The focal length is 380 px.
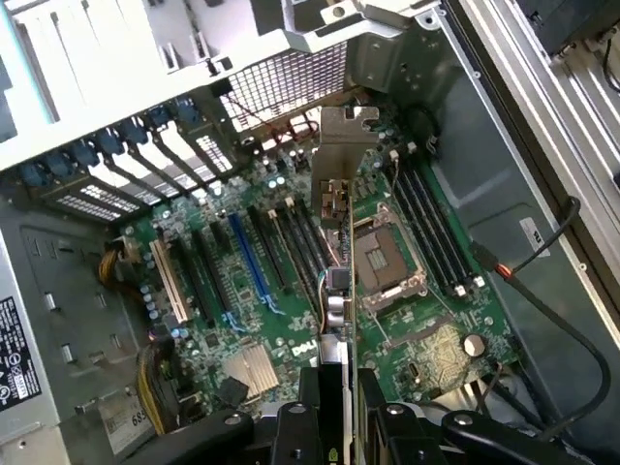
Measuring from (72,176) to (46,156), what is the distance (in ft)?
0.071

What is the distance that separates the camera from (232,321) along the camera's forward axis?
363 millimetres

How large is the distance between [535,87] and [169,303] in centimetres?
46.2

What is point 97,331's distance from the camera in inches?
11.90

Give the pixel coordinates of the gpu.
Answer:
(334, 223)

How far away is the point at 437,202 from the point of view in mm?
385

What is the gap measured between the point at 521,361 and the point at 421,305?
0.111 m

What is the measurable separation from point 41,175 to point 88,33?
273 millimetres

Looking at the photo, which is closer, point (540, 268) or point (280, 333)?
point (540, 268)

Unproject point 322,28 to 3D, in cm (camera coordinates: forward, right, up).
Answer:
(27.3, 0.9, 15.0)

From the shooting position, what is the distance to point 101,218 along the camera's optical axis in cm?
37.0

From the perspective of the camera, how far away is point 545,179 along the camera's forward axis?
0.773 ft

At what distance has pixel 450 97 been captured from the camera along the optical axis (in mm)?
295

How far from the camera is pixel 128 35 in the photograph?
45.1cm

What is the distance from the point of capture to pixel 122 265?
38.2 cm

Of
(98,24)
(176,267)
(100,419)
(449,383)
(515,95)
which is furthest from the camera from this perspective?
(98,24)

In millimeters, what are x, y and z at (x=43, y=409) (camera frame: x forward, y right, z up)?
(229, -162, -105)

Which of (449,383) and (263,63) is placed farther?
(449,383)
